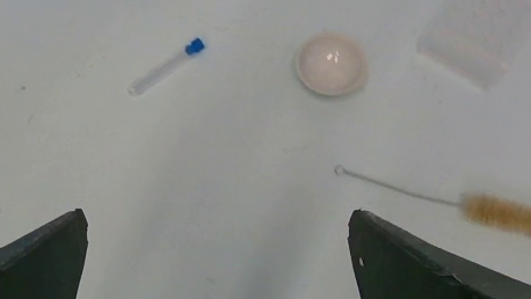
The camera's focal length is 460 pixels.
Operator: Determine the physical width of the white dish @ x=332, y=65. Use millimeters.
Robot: It's about 68 mm across.
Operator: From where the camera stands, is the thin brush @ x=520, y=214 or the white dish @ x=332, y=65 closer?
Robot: The thin brush, by the look of it.
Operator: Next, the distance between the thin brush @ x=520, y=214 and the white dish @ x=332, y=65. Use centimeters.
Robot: I'd say 21.0 cm.
